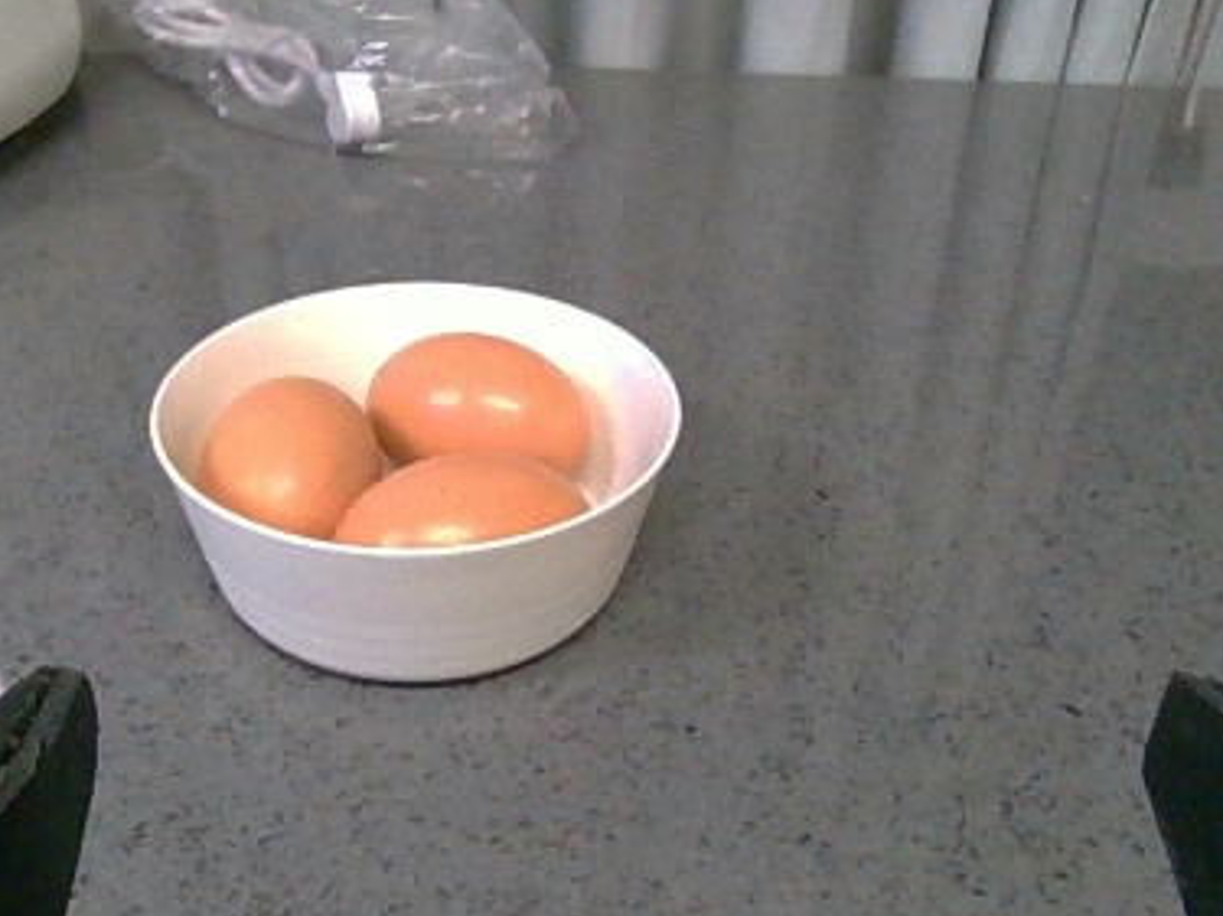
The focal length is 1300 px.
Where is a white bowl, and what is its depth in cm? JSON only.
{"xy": [461, 614], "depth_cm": 25.8}
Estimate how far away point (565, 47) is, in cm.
72.6
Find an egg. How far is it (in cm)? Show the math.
Position in the image: (451, 389)
Opposite edges: (370, 392), (585, 408)
Apparent size = √((585 - 370)² + (408 - 392)²) = 216 px
Real size ≈ 5.3 cm
Depth = focal length · real size / apparent size = 1300 · 5.3 / 216 = 31.9 cm
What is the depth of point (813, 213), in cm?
52.3
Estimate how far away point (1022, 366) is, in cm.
41.2
